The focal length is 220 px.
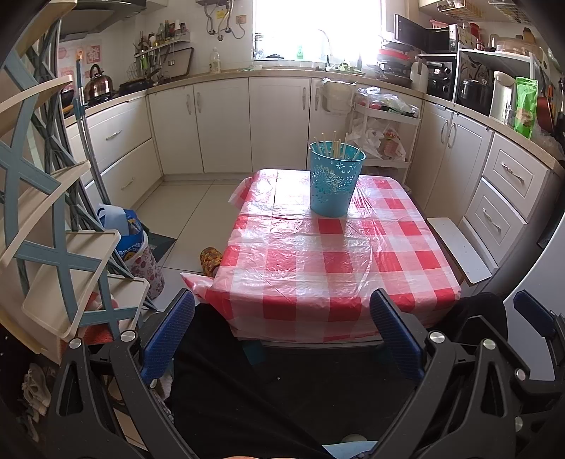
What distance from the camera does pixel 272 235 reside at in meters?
0.470

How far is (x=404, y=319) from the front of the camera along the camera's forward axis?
8.1cm

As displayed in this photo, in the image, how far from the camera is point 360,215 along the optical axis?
0.537 m

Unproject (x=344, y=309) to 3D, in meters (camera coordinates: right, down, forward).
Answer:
(0.106, 0.133, 0.336)

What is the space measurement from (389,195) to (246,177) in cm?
111.5

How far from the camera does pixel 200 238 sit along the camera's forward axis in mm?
1096

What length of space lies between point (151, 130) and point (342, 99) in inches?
51.52

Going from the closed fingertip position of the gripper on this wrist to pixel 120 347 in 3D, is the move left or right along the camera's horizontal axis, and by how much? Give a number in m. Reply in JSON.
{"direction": "left", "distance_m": 0.061}

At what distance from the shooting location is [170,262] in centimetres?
95.8

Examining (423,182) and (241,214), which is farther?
(423,182)

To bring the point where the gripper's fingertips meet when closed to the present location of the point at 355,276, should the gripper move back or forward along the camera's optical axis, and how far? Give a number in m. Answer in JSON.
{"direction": "forward", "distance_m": 0.252}

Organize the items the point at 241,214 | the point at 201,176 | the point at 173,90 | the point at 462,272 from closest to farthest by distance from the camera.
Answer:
the point at 241,214
the point at 462,272
the point at 173,90
the point at 201,176

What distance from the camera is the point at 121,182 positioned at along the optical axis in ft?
3.433

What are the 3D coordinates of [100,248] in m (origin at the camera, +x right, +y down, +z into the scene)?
(-0.357, 0.037, 0.320)

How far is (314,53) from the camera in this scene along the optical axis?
1.328 meters

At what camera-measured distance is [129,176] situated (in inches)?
44.04

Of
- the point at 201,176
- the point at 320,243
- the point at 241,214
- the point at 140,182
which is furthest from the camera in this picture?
the point at 201,176

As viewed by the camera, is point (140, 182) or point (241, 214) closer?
point (241, 214)

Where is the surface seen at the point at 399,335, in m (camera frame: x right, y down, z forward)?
(0.053, 0.047, 0.078)

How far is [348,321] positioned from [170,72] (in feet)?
6.677

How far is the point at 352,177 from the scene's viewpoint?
0.454 m

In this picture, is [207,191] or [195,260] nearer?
[195,260]

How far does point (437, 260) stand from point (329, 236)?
0.883 feet

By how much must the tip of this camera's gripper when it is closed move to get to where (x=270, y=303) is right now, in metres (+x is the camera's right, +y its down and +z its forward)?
(-0.017, 0.086, 0.213)

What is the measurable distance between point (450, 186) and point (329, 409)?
3.738ft

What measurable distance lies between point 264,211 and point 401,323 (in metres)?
0.476

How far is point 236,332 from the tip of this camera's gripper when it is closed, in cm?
29.9
